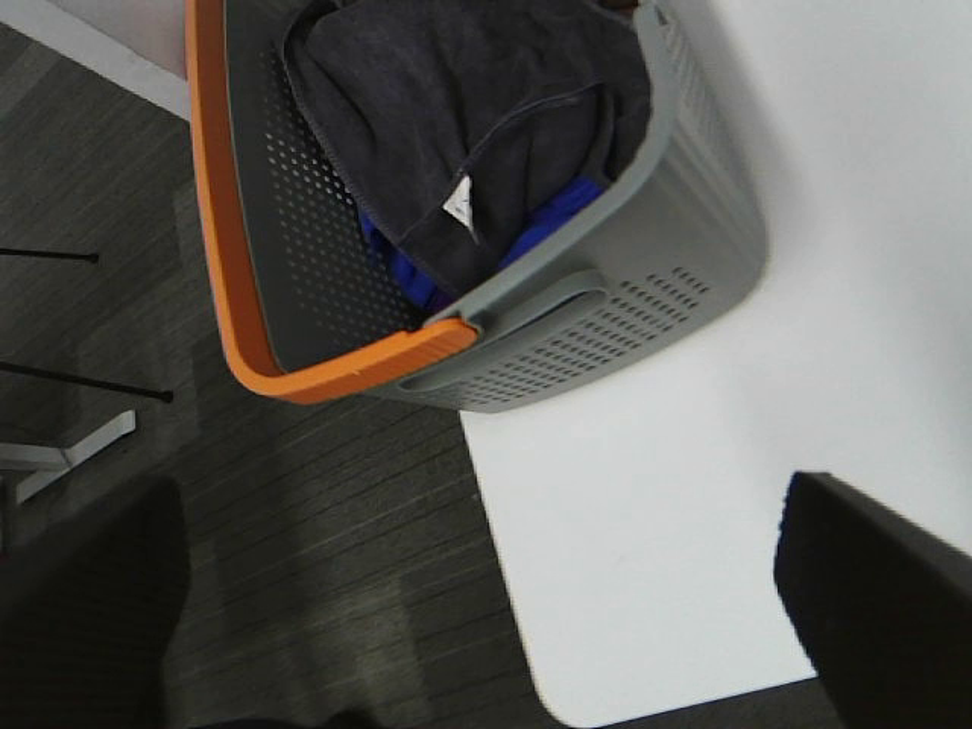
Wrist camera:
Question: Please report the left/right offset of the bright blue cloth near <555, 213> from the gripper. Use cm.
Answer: Roughly 4.7 cm right.

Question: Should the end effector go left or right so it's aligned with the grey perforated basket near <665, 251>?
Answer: Easy: right.

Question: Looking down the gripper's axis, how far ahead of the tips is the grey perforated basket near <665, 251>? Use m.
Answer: About 0.227 m along the axis.

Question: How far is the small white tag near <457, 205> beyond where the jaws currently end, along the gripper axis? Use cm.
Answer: 33.2 cm in the pointing direction.

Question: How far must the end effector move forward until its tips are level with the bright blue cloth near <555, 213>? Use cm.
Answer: 33.7 cm from the fingertips.

